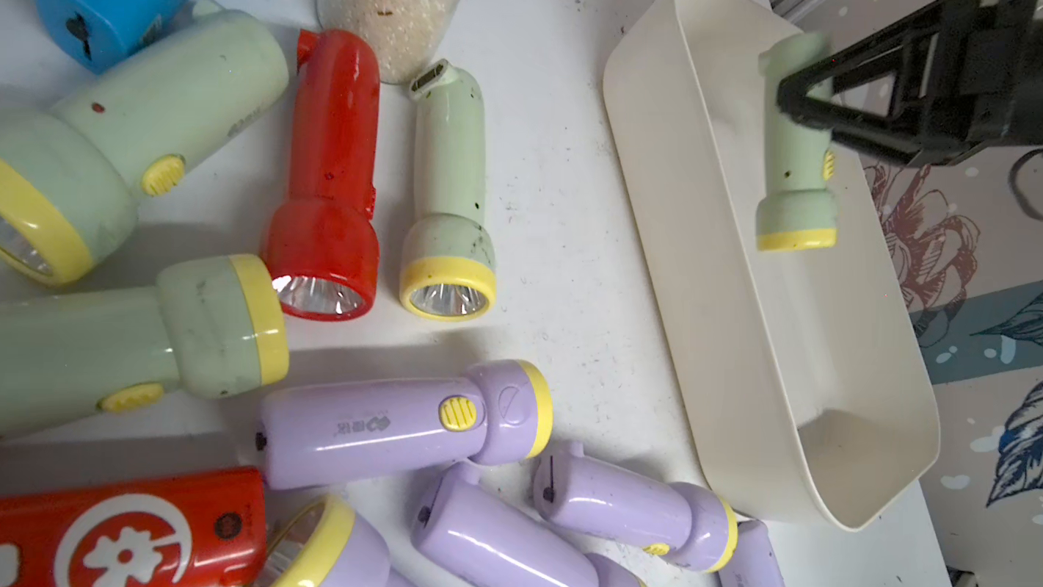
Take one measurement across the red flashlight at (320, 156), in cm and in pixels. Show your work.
True span ≈ 11.7 cm
Endpoints: (320, 319), (321, 36)
Apparent span = √((321 − 320)² + (319 − 36)²) = 283 px
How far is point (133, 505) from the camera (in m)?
0.146
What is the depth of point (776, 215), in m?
0.302
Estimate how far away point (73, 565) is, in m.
0.134
